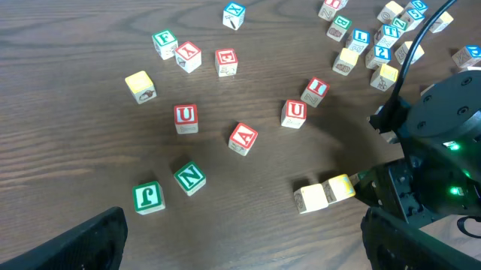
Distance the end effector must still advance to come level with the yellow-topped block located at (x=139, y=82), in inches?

~10.7 inches

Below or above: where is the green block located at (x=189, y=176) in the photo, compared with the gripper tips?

above

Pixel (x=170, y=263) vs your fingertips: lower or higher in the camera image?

lower

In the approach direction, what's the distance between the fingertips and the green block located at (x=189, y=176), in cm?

~17.6 centimetres

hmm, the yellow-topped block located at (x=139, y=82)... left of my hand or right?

left

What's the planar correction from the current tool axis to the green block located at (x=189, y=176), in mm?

left 64 millimetres, down 106 millimetres

